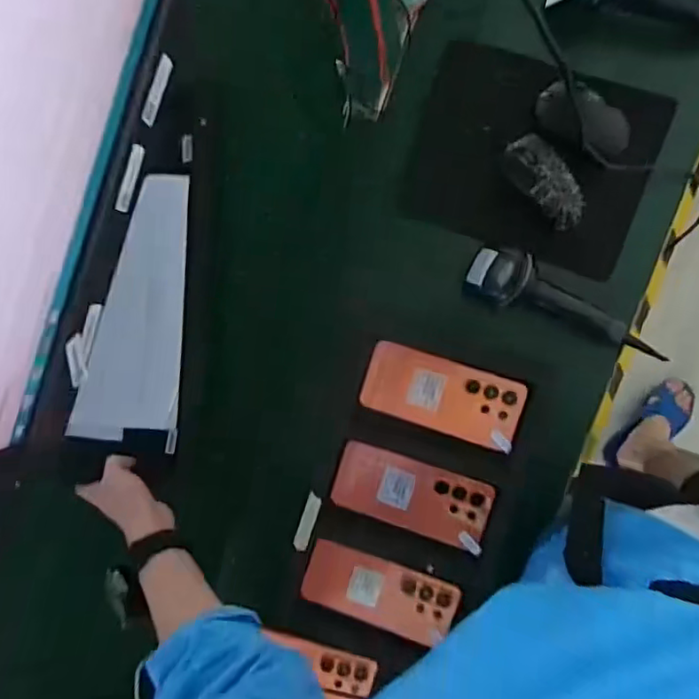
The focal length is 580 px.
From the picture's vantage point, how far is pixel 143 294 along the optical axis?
2.176 feet

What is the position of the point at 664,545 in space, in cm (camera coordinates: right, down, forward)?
(26.8, 16.7, 49.3)

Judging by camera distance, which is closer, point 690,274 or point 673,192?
point 673,192

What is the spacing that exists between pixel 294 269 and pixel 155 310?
169 mm

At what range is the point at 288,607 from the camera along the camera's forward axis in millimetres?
645

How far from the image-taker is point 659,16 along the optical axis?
624mm

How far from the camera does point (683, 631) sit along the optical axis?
38.4 cm

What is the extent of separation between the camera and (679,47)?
2.048 feet

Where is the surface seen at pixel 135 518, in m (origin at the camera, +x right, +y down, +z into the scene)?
(-0.227, 0.179, 0.613)

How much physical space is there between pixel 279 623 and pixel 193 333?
34.1 centimetres

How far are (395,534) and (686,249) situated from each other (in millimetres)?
1070

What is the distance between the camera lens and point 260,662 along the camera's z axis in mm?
479

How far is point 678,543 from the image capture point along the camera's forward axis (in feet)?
1.611

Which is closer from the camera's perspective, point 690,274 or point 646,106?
point 646,106

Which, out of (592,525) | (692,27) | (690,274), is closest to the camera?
(592,525)

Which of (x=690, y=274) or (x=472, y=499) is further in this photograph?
(x=690, y=274)

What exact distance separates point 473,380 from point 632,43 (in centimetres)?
40.8

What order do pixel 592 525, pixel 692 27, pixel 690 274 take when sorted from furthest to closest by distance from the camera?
pixel 690 274
pixel 692 27
pixel 592 525

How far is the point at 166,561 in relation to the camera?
0.581 metres

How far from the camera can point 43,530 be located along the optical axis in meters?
0.629

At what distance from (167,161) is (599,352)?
20.26 inches

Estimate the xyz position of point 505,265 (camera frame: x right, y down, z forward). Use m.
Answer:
(0.162, -0.087, 0.602)

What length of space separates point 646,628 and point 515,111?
0.510 metres
